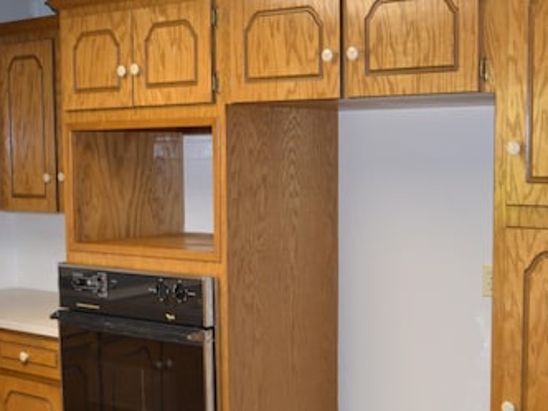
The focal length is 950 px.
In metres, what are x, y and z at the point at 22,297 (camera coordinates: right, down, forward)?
(-1.14, 0.42, 4.41)

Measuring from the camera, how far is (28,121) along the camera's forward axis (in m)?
4.18

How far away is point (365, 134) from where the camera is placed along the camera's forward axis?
135 inches

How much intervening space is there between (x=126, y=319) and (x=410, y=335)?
3.28 feet

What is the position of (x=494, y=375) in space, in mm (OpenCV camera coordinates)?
(603, 465, 2564)

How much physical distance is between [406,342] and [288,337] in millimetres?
436

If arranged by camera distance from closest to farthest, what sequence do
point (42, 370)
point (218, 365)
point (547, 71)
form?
point (547, 71) → point (218, 365) → point (42, 370)

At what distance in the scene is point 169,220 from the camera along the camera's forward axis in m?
3.80

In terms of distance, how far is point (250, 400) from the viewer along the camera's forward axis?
124 inches

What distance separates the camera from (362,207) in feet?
11.3

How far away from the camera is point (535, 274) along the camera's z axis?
2.48 m

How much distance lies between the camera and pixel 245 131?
10.3 feet

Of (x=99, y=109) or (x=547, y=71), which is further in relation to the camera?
(x=99, y=109)

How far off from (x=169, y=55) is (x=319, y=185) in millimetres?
698

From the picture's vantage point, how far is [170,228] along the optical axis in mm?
3807

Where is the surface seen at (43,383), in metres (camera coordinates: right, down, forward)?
(-0.90, 0.70, 3.77)

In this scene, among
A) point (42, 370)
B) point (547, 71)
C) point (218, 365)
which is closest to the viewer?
point (547, 71)

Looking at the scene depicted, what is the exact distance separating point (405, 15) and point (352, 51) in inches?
7.6

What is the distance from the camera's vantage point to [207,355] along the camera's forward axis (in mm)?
3078

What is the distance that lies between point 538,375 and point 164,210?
178 centimetres

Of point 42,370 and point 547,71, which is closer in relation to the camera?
point 547,71

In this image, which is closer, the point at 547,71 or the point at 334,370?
the point at 547,71

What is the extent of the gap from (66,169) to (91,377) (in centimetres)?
76
